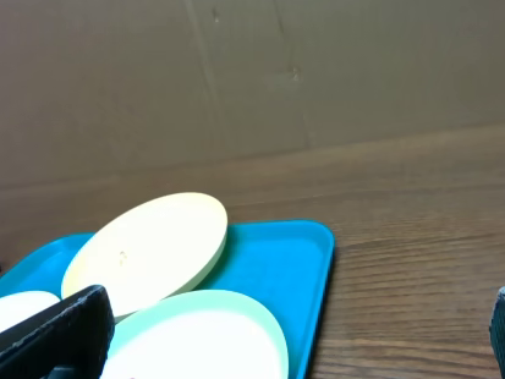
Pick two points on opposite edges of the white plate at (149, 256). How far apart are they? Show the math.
Actual size ~ 18.2 cm
Edge pixels: (62, 288), (226, 222)
Size in pixels = sqrt((226 - 62)**2 + (288 - 222)**2) = 177 px
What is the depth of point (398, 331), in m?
0.30
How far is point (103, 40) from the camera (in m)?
0.66
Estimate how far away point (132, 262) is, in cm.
45.6
